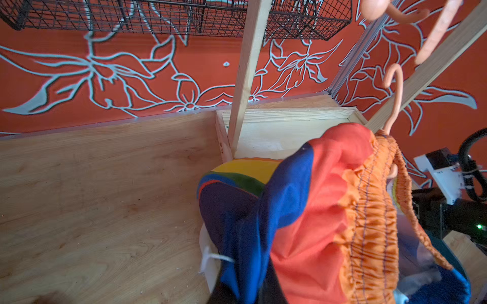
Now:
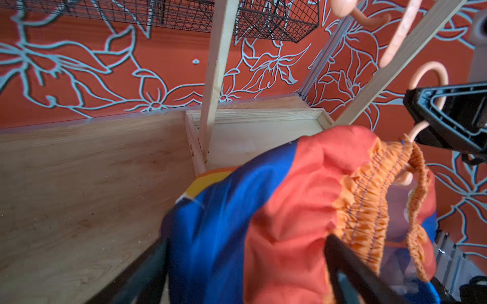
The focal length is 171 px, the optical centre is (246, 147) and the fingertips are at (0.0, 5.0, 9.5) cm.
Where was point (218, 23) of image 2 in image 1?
[250, 28]
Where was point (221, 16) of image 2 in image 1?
[253, 22]
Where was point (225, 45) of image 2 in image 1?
[256, 48]
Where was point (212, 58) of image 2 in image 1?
[243, 62]
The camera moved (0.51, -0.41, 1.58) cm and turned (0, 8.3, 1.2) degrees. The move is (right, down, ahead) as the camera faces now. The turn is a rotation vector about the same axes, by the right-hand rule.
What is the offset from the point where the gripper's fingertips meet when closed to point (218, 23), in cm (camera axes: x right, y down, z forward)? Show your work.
Same point in image 1: (250, 28)
Lens distortion: small
Corrected for the turn = (250, 28) rotated by (0, -8.3, -1.2) degrees = (223, 27)
Parallax in x = 223 − 218 = 5 px, too small to triangulate
Depth by eye ≈ 23.2 cm
Right of the camera ≈ -3.8 cm
Down from the camera ≈ -15.8 cm
From the fingertips = (right, down, depth) − fingertips = (-3.8, -15.8, 23.2) − (0.0, 5.0, 9.5) = (-3.8, -20.8, 13.7) cm
Between the fingers? no
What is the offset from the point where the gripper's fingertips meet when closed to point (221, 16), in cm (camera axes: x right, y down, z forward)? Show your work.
Same point in image 1: (253, 22)
Lens distortion: small
Corrected for the turn = (253, 22) rotated by (0, -8.3, -1.2) degrees = (226, 21)
Parallax in x = 226 − 221 = 5 px, too small to triangulate
Depth by eye ≈ 22.2 cm
Right of the camera ≈ -3.2 cm
Down from the camera ≈ -15.9 cm
From the fingertips = (right, down, depth) − fingertips = (-3.2, -15.9, 22.2) − (0.0, 5.0, 9.5) = (-3.2, -20.9, 12.7) cm
Between the fingers? no
